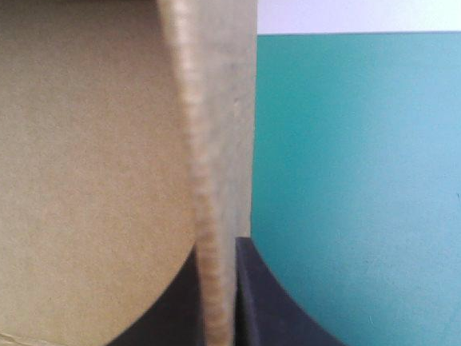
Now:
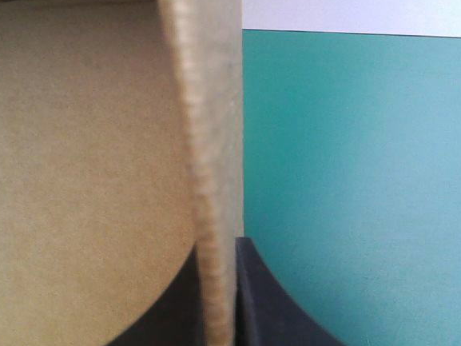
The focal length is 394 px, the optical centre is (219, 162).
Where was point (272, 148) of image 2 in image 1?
[278, 146]
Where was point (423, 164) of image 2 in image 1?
[420, 154]
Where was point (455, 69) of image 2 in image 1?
[447, 66]
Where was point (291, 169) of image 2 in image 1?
[297, 165]
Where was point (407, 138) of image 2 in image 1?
[405, 131]
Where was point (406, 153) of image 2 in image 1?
[404, 145]
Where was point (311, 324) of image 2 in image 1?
on the gripper
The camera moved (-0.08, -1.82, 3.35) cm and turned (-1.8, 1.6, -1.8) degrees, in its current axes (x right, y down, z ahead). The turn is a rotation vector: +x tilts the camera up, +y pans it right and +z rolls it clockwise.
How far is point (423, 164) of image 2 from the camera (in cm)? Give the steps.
Match in image 1: (420, 154)
Lens distortion: small
Corrected for the turn = (420, 154) rotated by (1.8, -1.6, 1.8) degrees = (407, 148)
Parallax in x = 407 - 423 = -16 px
Pixels from centre = 407 - 219 = 188 px
Depth = (focal length * move right - pixels from centre * move ahead) / parallax = (394 * (-0.08) - 188 * 3.35) / (-16) = (-31.52 - 629.8) / (-16) = -661.32 / (-16) = 41.3 cm
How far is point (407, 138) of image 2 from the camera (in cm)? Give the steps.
Match in image 1: (405, 131)
Lens distortion: small
Corrected for the turn = (405, 131) rotated by (1.8, -1.6, 1.8) degrees = (393, 125)
Parallax in x = 393 - 407 = -14 px
Pixels from centre = 393 - 219 = 174 px
Depth = (focal length * move right - pixels from centre * move ahead) / parallax = (394 * (-0.08) - 174 * 3.35) / (-14) = (-31.52 - 582.9) / (-14) = -614.42 / (-14) = 43.9 cm
